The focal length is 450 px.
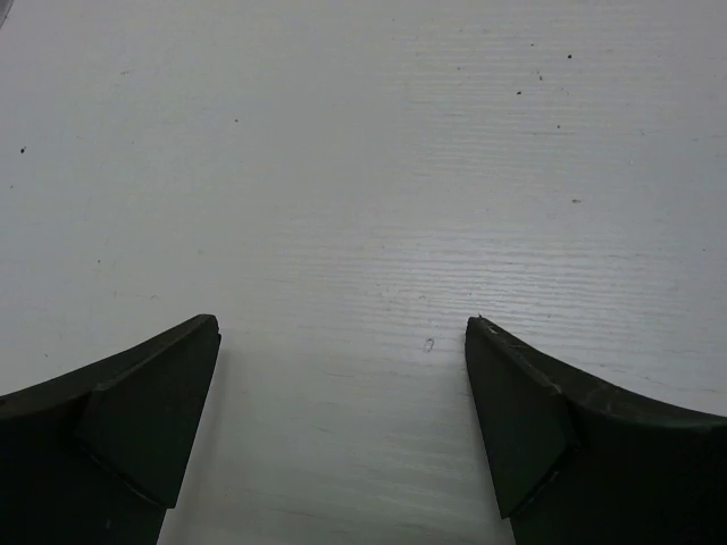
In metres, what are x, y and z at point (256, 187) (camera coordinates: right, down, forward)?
(-0.042, -0.038, 0.189)

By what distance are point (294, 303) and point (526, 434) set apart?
9.7cm

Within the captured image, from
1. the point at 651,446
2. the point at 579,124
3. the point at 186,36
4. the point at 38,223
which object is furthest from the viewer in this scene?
the point at 186,36

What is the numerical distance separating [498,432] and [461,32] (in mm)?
170

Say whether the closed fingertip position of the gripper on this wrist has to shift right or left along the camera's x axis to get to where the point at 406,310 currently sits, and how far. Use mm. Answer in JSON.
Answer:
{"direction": "right", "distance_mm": 24}

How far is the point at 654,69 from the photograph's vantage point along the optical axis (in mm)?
174

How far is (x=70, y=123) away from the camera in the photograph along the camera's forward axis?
0.221 m

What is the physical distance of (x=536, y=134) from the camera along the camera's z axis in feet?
0.570

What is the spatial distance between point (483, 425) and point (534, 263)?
61 mm

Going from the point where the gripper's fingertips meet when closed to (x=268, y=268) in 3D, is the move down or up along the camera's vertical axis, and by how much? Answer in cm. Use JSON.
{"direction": "up", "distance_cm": 2.0}

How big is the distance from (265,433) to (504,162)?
134 millimetres

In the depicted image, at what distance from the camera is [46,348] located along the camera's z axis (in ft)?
0.594

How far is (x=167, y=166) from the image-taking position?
0.659 ft

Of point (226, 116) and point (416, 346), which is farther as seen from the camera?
point (226, 116)

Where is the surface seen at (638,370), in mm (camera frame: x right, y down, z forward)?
(90, 30, 140)

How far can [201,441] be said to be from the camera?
0.157 m

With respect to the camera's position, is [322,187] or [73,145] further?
[73,145]

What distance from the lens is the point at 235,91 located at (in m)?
0.208

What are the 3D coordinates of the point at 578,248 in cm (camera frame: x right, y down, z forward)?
(7.9, -1.0, 15.6)

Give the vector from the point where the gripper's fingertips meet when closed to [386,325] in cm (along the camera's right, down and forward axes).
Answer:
(1.7, 0.1, 1.0)

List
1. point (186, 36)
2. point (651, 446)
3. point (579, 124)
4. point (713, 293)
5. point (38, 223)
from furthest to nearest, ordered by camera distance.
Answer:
point (186, 36), point (38, 223), point (579, 124), point (713, 293), point (651, 446)

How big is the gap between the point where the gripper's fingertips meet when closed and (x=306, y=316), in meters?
0.021

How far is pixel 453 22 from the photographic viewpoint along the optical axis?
19.9cm

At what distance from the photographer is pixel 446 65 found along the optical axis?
7.56 inches

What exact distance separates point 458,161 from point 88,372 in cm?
14.3

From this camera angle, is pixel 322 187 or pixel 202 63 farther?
pixel 202 63

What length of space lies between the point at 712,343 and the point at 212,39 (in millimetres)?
247
